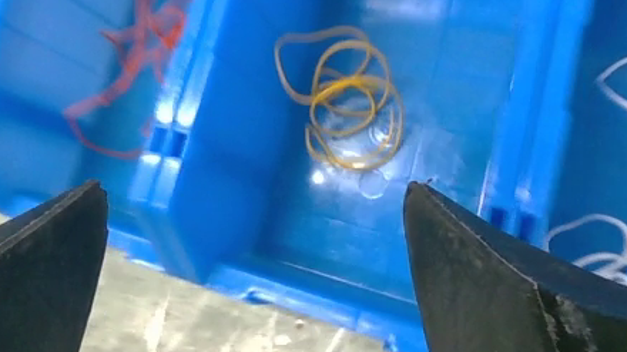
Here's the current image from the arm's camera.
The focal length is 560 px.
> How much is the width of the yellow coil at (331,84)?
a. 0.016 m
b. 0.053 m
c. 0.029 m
b
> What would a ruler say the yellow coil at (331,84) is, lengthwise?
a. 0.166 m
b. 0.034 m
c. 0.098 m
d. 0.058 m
c
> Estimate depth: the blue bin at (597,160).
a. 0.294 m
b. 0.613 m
a
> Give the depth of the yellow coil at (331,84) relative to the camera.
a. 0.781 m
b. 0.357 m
b
